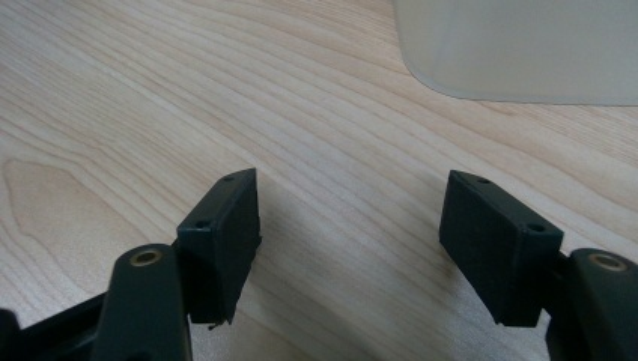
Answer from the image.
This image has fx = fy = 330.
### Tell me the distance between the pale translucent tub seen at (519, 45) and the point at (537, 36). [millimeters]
~6 mm

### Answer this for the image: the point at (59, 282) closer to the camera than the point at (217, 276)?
No

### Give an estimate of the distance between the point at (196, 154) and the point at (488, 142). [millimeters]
~111 mm

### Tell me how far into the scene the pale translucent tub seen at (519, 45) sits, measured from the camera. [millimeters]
~116 mm

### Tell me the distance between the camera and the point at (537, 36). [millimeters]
~114 mm

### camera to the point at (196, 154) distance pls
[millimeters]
~123 mm

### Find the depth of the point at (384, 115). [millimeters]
~132 mm

